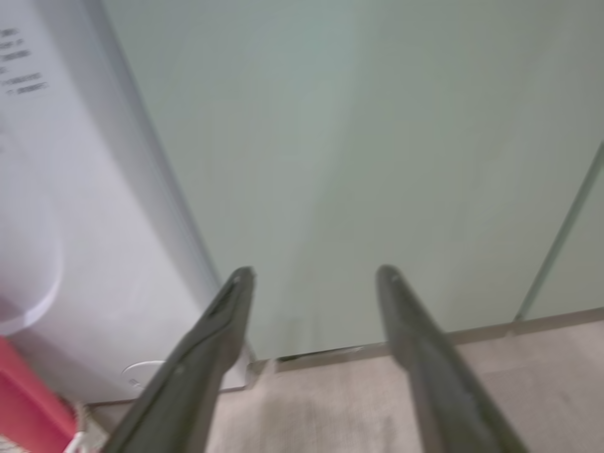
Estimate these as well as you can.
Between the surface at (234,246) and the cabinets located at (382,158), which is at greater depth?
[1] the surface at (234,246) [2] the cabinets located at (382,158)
1
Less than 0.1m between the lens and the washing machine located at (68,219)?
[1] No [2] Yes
1
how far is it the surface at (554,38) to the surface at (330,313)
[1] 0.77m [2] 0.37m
2
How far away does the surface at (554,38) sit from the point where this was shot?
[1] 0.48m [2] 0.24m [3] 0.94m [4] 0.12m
2
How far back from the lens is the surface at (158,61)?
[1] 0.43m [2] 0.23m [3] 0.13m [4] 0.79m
2
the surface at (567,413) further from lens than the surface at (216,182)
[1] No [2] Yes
2
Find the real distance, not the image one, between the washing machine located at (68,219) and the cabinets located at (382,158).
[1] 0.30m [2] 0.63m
1
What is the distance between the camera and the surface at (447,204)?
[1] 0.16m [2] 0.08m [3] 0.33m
3
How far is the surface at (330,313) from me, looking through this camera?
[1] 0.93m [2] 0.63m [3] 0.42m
3
